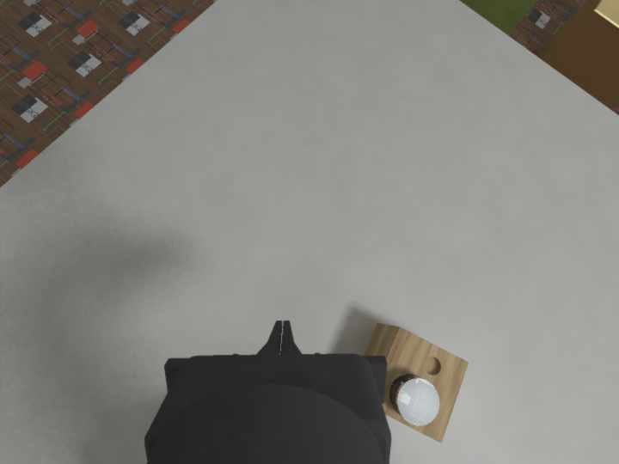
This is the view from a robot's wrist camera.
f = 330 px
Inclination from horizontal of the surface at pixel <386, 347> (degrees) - 89 deg
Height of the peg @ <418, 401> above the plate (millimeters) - 22 mm
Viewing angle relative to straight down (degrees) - 14 deg
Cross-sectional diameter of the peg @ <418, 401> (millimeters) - 40 mm
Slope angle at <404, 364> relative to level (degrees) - 0 deg
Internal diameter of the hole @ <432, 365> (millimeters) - 18 mm
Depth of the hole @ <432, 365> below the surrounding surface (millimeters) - 6 mm
